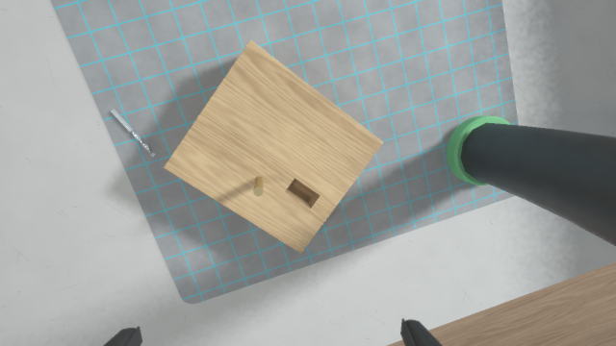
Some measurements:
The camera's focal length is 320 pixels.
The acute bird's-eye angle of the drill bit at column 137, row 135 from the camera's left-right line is 53 deg.
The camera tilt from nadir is 14 deg.
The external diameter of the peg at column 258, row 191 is 0.9 centimetres.
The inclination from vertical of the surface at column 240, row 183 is 90 deg.
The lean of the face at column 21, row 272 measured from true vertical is 90 deg.
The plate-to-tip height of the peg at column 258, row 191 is 4.6 centimetres.
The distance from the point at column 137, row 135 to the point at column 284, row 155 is 17.5 centimetres.
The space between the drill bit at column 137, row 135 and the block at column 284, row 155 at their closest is 2.6 centimetres.
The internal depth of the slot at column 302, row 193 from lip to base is 2.3 centimetres.
